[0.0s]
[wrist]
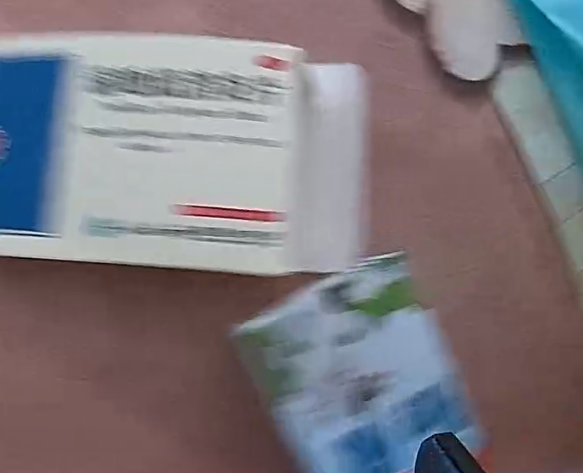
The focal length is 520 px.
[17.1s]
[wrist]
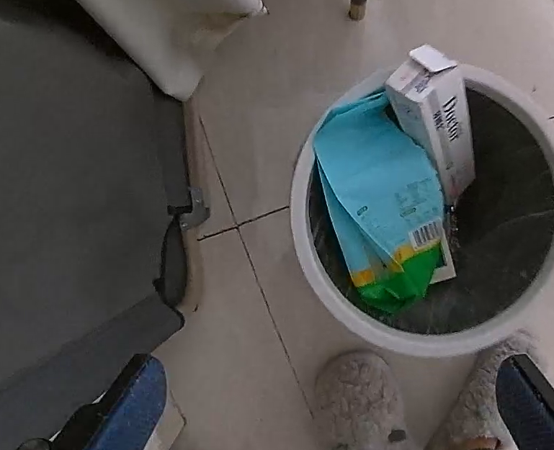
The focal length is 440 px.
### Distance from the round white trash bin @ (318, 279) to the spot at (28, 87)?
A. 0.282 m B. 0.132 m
A

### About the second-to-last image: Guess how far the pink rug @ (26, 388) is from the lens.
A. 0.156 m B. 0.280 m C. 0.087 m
A

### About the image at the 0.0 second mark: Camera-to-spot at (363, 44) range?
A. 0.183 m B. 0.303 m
A

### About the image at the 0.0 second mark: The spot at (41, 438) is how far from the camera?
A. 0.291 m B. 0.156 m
B

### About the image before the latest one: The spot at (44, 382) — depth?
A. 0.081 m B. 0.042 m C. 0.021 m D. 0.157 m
D

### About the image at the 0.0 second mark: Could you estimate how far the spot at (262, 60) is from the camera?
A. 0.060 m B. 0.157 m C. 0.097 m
B

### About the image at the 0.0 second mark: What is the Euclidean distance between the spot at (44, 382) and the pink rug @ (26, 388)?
0.007 m.

